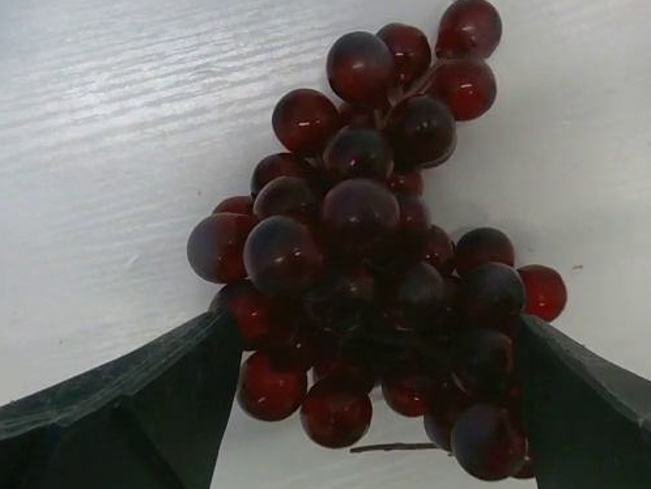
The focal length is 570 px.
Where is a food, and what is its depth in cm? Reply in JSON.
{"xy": [370, 306], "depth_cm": 14.6}
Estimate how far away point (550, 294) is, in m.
0.177
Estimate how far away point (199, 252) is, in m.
0.151
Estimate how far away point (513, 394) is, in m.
0.151
